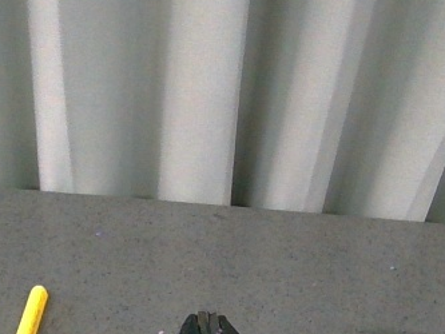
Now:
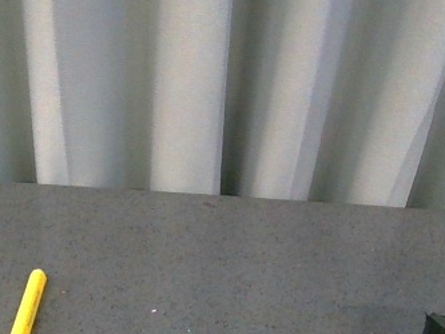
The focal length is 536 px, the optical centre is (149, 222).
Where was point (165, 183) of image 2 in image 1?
[173, 192]
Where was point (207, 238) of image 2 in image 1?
[217, 252]
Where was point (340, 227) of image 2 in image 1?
[356, 242]
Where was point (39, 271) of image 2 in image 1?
[40, 288]
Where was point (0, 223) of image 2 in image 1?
[1, 233]
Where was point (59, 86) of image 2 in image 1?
[64, 90]
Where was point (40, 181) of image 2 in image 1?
[43, 187]
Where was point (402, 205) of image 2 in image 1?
[422, 219]
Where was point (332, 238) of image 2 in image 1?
[348, 254]
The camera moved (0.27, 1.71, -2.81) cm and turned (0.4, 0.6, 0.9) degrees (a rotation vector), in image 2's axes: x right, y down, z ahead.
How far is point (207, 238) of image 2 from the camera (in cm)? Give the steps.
Same point in image 1: (217, 252)
Lens distortion: small
With the camera's turn undone = (217, 252) rotated by (-0.4, -0.6, -0.9) degrees = (212, 255)
Shift in y = 255 - 238 = 17 px
Pixels from centre = 255 - 222 = 33 px
Depth = (focal length * move down - pixels from centre * move ahead) / shift = (536 * 1.71 - 33 * (-2.81)) / 17 = (916.56 - (-92.73)) / 17 = 1009.29 / 17 = 59.4 cm
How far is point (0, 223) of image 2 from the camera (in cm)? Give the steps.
Same point in image 1: (1, 233)
Lens distortion: small
With the camera's turn undone = (1, 233) rotated by (-0.4, -0.6, -0.9) degrees = (-5, 239)
Shift in y = 239 - 223 = 16 px
Pixels from centre = 239 - 222 = 17 px
Depth = (focal length * move down - pixels from centre * move ahead) / shift = (536 * 1.71 - 17 * (-2.81)) / 16 = (916.56 - (-47.77)) / 16 = 964.33 / 16 = 60.3 cm
